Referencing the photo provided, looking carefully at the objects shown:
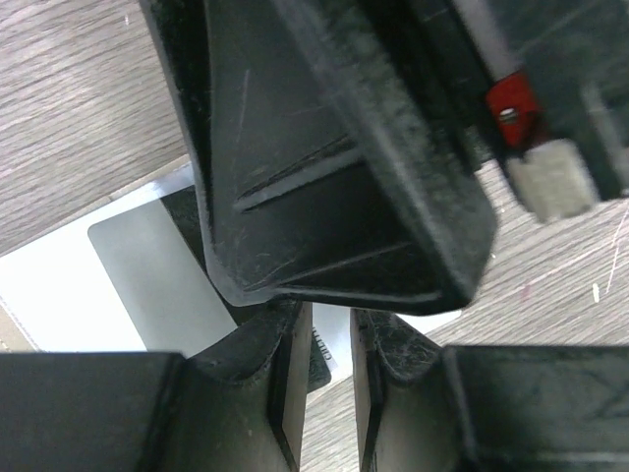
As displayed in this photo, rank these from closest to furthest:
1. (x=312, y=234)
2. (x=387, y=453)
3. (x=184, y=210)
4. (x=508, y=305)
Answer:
1. (x=387, y=453)
2. (x=312, y=234)
3. (x=184, y=210)
4. (x=508, y=305)

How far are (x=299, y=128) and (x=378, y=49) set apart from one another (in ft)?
0.08

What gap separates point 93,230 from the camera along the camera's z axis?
142 mm

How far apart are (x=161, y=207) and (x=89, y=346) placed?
58mm

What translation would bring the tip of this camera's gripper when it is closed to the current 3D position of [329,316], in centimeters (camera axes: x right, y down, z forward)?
(0.1, 1.1, 0.8)

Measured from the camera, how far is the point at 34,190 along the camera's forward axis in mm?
148

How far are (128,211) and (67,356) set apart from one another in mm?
115

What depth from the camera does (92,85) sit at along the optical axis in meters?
0.15

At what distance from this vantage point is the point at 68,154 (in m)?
0.15

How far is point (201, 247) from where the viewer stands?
14.5 centimetres

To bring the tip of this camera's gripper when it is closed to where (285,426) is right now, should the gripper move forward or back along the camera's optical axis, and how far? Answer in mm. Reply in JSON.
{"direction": "back", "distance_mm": 71}

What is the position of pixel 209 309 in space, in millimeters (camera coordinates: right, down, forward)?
(-36, 25, 147)

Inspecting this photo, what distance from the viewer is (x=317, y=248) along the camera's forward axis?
0.08 meters

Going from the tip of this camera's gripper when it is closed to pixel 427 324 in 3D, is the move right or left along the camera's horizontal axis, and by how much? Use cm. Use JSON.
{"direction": "right", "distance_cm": 4.0}

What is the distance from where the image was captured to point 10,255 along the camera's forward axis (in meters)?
0.15

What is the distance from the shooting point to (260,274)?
100 millimetres

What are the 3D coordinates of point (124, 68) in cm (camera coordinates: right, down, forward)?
(-6.5, -5.7, 14.8)

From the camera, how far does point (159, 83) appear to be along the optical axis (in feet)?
0.49

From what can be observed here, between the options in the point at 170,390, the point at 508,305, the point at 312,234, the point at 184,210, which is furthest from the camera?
the point at 508,305

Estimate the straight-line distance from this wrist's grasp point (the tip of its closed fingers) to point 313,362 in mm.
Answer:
29

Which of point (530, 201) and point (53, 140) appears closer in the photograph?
point (530, 201)

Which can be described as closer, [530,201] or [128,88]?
[530,201]

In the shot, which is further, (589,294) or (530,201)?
(589,294)

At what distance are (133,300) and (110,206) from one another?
0.107ft

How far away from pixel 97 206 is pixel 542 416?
153 millimetres

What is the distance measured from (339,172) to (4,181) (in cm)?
13.2

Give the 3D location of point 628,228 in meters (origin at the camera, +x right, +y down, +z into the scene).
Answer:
(0.140, -0.003, 0.180)
